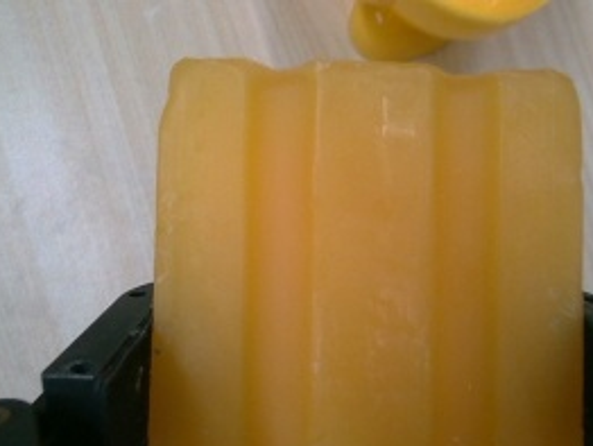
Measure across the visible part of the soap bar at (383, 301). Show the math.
Actual size ≈ 6.4 cm
Edge pixels: (155, 301), (582, 301)
Size in pixels = 582 − 155 = 427 px
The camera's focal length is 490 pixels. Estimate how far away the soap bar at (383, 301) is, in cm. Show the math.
Distance = focal length × actual size / size in pixels = 490 × 6.4 / 427 = 7.3 cm
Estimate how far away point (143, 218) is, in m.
0.168
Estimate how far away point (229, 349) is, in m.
0.073
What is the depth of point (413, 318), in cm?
7.1
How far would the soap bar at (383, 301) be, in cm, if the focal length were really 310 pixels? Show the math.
Distance = focal length × actual size / size in pixels = 310 × 6.4 / 427 = 4.6 cm
